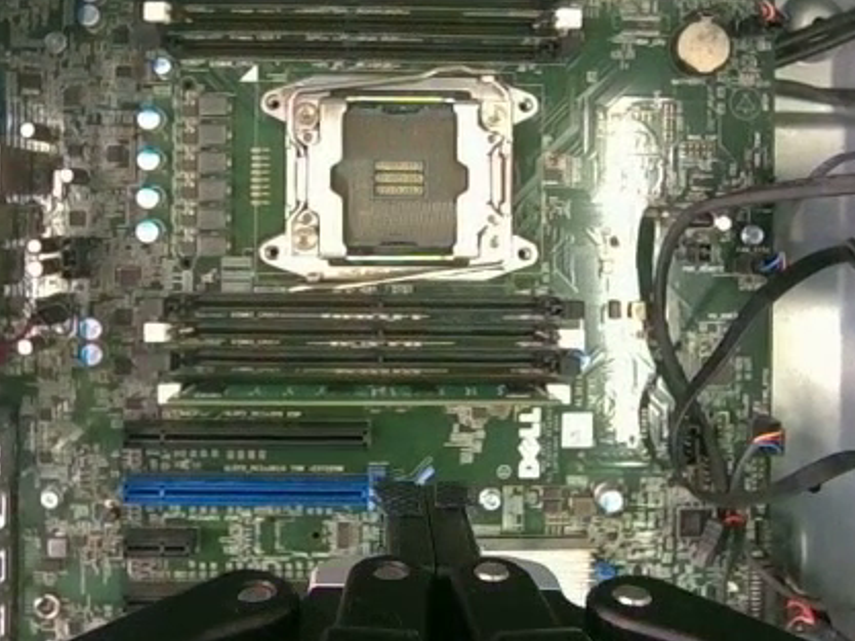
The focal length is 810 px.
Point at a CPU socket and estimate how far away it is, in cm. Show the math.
Location: (396, 162)
Endpoints: (288, 180), (511, 180)
Span in the image = 511 - 288 = 223 px
True span ≈ 8.4 cm
Depth = focal length × true span / span in the image = 810 × 8.4 / 223 = 30.5 cm
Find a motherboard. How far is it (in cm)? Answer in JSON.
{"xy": [318, 191], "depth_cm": 29.9}
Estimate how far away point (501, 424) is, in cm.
30.7
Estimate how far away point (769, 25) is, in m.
0.302
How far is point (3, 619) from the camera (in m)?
0.294
